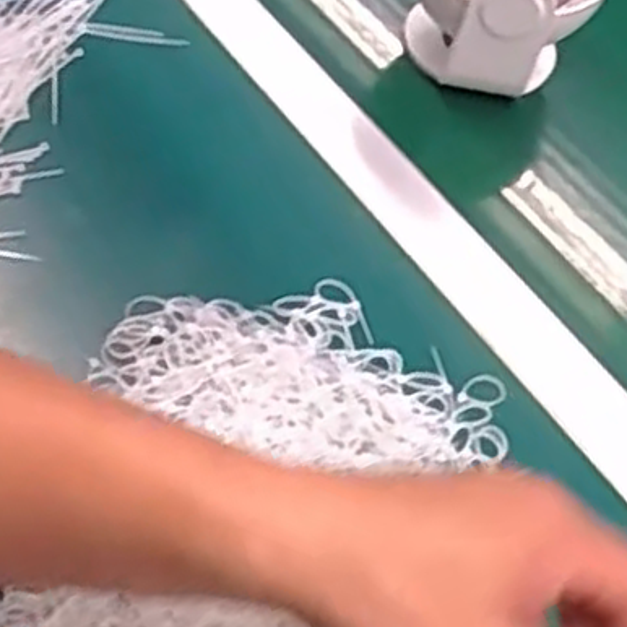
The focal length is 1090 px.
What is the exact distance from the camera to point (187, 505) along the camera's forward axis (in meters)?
0.320

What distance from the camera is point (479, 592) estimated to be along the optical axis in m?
0.325

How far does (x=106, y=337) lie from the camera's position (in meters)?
0.508

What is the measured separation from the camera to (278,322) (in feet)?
1.691

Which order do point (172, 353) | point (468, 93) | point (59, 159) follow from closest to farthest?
point (172, 353) < point (59, 159) < point (468, 93)

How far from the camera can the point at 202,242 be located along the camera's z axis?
21.39 inches

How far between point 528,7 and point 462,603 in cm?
35.7

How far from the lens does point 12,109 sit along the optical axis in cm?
57.7

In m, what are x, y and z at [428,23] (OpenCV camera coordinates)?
(0.071, -0.180, 0.666)

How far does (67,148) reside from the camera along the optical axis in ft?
1.884

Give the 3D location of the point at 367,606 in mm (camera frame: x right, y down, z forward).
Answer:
(15, 81, 316)

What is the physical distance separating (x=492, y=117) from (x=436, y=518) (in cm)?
38.8

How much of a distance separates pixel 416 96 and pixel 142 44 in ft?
0.560

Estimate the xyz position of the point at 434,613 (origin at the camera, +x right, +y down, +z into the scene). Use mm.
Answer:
(33, 83, 317)

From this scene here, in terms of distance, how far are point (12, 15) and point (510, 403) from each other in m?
0.356

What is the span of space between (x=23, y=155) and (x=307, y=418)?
218mm

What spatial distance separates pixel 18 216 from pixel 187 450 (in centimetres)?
25.7

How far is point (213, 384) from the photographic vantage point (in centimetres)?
47.4

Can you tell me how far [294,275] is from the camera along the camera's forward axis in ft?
1.774

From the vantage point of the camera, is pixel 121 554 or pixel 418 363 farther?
pixel 418 363

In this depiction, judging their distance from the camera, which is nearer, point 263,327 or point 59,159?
point 263,327

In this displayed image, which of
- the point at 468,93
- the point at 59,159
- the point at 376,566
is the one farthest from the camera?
the point at 468,93

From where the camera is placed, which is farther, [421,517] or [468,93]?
[468,93]
